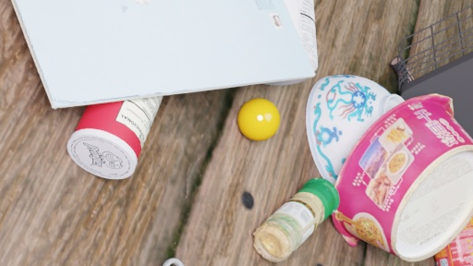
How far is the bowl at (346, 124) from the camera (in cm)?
92.9
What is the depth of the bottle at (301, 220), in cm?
81.7
